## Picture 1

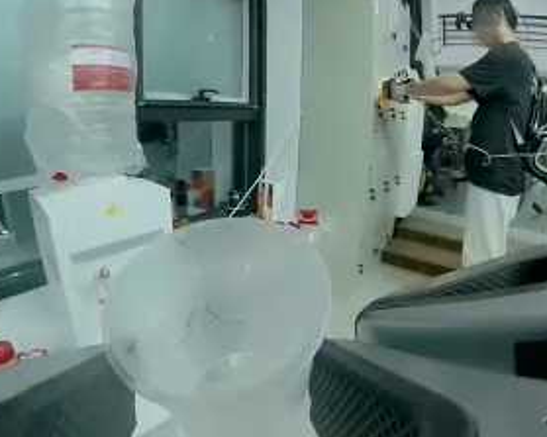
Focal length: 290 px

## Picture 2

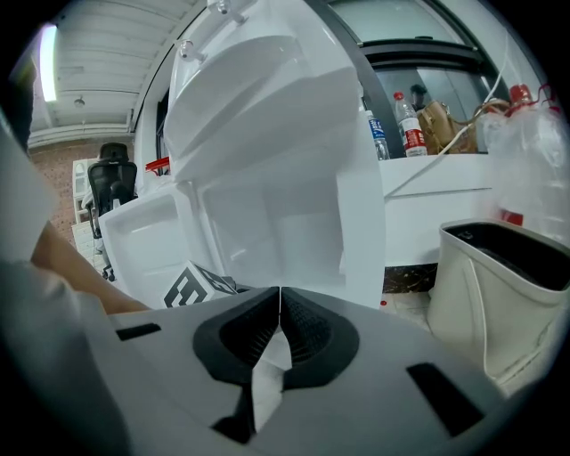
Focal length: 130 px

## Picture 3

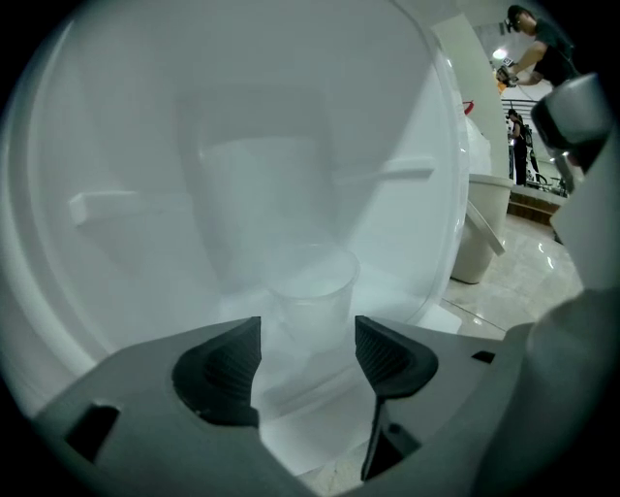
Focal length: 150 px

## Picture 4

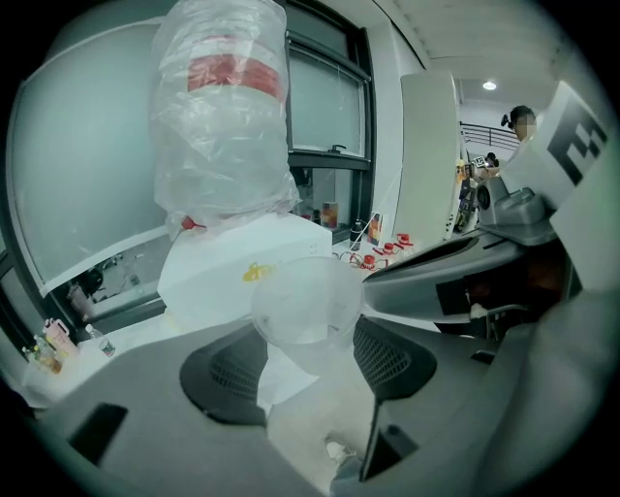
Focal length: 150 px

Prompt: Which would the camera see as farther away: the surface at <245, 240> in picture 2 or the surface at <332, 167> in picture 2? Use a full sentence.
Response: Comparing how far the surface at <245, 240> in picture 2 and the surface at <332, 167> in picture 2 are from the camera, the farther is the surface at <245, 240> in picture 2.

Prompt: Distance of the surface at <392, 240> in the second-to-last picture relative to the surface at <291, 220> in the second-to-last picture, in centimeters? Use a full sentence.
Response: As the crow flies, the surface at <291, 220> in the second-to-last picture to the surface at <392, 240> in the second-to-last picture is 13.3 centimeters.

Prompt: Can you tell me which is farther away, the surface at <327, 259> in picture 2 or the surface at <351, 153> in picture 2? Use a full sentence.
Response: Seen from the camera, of the surface at <327, 259> in picture 2 and the surface at <351, 153> in picture 2 the further one is the surface at <327, 259> in picture 2.

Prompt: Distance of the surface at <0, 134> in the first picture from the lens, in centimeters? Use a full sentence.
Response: The surface at <0, 134> in the first picture appears at a camera distance of 75.1 centimeters.

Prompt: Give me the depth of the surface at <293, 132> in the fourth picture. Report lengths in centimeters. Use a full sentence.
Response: The surface at <293, 132> in the fourth picture sits 72.4 centimeters from the camera.

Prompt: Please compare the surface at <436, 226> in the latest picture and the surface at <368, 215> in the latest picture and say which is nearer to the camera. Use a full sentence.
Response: Comparing the surface at <436, 226> in the latest picture and the surface at <368, 215> in the latest picture, the smaller distance from the camera belongs to the surface at <436, 226> in the latest picture.

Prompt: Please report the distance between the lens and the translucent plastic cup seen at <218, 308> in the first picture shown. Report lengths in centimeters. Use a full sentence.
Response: The distance between the camera and the translucent plastic cup seen at <218, 308> in the first picture shown comes out to 11.1 centimeters.

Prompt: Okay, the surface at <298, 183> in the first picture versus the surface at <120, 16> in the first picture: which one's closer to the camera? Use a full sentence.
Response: Between the surface at <298, 183> in the first picture and the surface at <120, 16> in the first picture, the one that comes first in depth is the surface at <120, 16> in the first picture.

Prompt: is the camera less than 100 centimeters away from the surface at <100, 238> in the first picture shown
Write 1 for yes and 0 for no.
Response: 1

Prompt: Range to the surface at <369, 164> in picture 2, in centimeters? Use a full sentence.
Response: Measured from the camera, the surface at <369, 164> in picture 2 is 9.2 centimeters away.

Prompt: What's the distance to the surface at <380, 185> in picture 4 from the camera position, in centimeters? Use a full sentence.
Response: Relative to the camera, the surface at <380, 185> in picture 4 sits at a depth of 120.0 centimeters.

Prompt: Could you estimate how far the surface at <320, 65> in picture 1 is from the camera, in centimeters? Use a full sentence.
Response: The distance between the lens and the surface at <320, 65> in picture 1 is 153.1 centimeters.

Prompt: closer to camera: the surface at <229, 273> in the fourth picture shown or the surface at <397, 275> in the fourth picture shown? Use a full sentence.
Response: Comparing how far the surface at <229, 273> in the fourth picture shown and the surface at <397, 275> in the fourth picture shown are from the camera, the nearer is the surface at <397, 275> in the fourth picture shown.

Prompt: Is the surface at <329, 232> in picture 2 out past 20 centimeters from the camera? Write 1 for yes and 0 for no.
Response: 1

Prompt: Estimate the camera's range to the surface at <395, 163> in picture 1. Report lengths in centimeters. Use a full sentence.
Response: Relative to the camera, the surface at <395, 163> in picture 1 sits at a depth of 198.1 centimeters.

